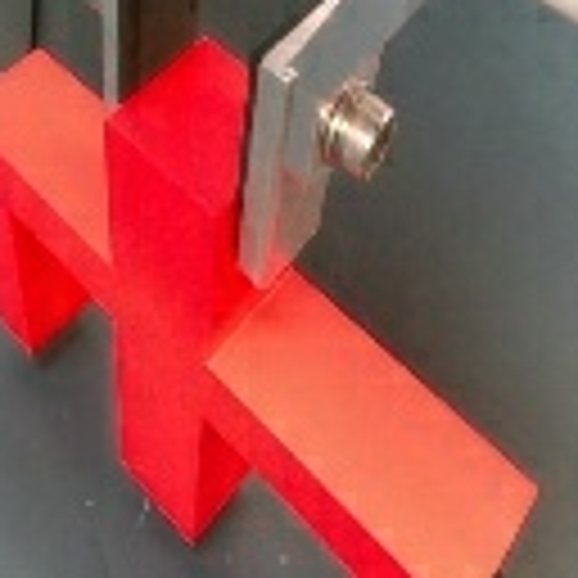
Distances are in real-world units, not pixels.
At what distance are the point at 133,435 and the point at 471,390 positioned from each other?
3.95 inches

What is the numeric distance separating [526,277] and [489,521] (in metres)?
0.085

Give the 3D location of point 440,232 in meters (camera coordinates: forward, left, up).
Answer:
(0.229, -0.045, 0.013)

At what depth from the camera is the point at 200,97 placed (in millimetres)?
148

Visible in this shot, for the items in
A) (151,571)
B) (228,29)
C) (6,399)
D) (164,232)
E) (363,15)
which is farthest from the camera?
(228,29)

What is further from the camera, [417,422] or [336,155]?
[417,422]

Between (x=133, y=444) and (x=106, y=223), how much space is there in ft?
0.183

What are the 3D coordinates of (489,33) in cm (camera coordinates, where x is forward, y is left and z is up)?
(22.9, -5.9, 5.8)

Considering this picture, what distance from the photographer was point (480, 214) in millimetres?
225

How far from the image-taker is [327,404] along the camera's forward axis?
156 millimetres

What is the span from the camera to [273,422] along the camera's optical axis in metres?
0.151

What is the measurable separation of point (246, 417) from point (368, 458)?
0.026 metres

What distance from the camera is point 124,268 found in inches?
6.38

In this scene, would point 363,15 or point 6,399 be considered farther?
point 6,399

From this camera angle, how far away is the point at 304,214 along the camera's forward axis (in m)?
0.140

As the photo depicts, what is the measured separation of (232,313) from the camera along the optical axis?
0.156 m

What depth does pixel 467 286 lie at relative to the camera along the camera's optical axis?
22.4 cm

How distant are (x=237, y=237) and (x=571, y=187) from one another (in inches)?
4.58

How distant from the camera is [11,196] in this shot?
0.187m

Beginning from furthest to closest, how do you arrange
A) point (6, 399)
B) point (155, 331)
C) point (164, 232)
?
point (6, 399), point (155, 331), point (164, 232)

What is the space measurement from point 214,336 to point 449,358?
0.095 meters

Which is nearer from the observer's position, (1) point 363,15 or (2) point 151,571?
(1) point 363,15

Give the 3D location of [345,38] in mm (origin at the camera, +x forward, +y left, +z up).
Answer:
(109, -8, 28)
